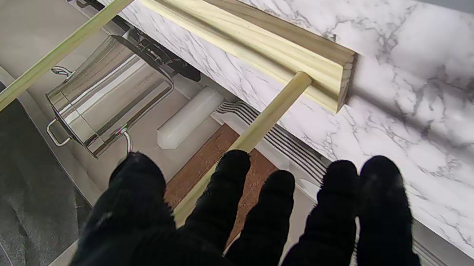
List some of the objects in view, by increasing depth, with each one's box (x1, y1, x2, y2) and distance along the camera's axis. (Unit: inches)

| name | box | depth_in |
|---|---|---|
| brown wooden board | [165, 124, 277, 245] | 20.4 |
| white cylinder | [157, 87, 224, 149] | 21.4 |
| stainless steel pot | [46, 35, 174, 158] | 24.7 |

